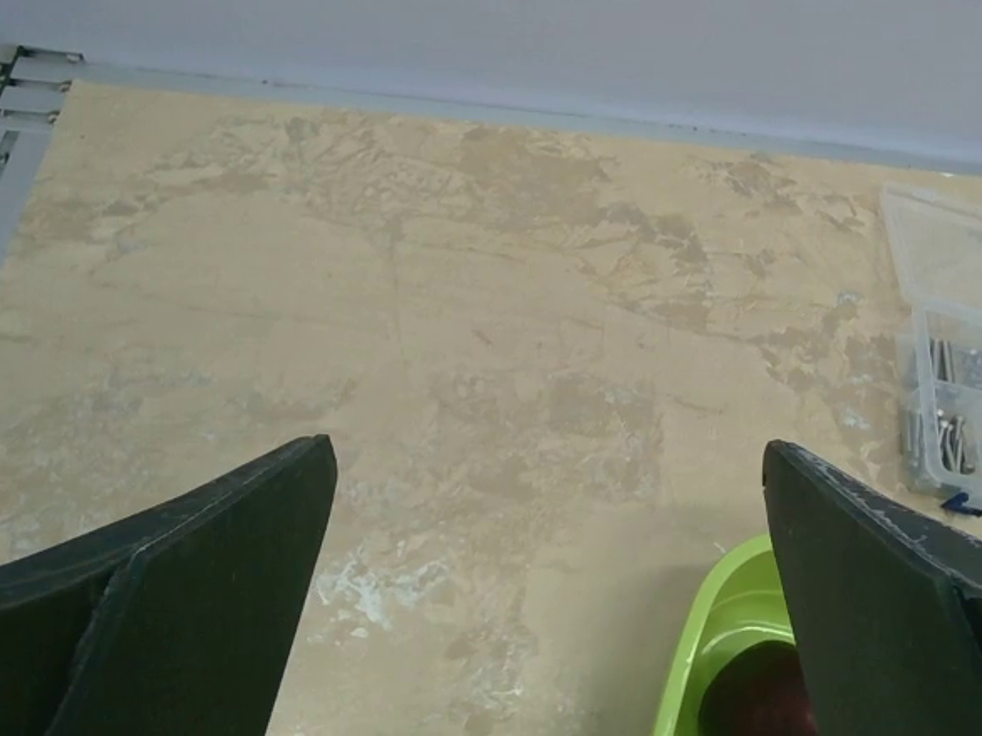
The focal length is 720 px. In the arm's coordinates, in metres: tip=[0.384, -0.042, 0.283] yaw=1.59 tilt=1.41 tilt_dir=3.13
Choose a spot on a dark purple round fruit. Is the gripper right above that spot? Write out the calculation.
Dark purple round fruit: pixel (753, 703)
Spot straight below the gripper: (468, 659)
Gap right in the image ≈ 0.127 m
Gap up in the image ≈ -0.024 m
Image right, in the arm's axes = (cos(yaw), sin(yaw)) = (cos(1.59), sin(1.59)) = (-0.019, 1.000)
Image up, in the arm's axes = (-sin(yaw), cos(yaw)) = (-1.000, -0.019)
Move = gap right × image right + gap up × image up = 0.127 × (-0.019, 1.000) + (-0.024) × (-1.000, -0.019) = (0.022, 0.127) m
Target = tip + move = (0.384, -0.042) + (0.022, 0.127) = (0.406, 0.085) m
Length of the move = √(0.022² + 0.127²) = 0.129 m
Lined up (within 0.02 m)? 0.129 ≥ 0.02, so no
